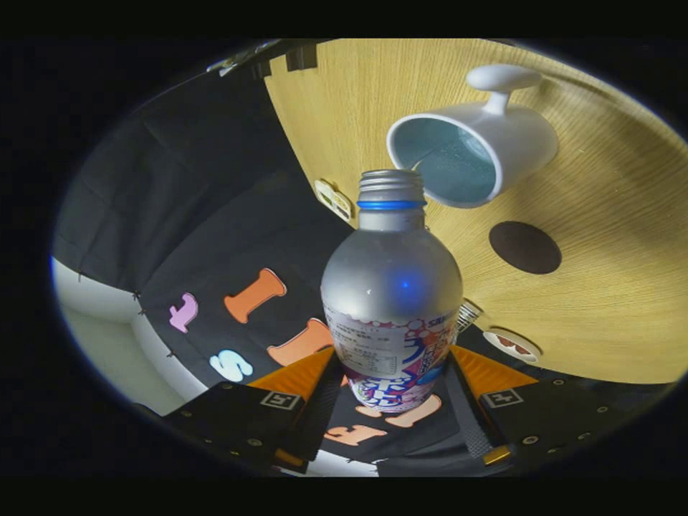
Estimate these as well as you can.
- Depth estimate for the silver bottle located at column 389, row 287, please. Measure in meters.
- 0.082 metres
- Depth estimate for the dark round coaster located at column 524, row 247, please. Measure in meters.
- 0.177 metres
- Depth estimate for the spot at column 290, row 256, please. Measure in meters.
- 0.709 metres
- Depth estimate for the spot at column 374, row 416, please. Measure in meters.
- 0.591 metres
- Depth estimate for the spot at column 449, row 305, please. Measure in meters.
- 0.086 metres
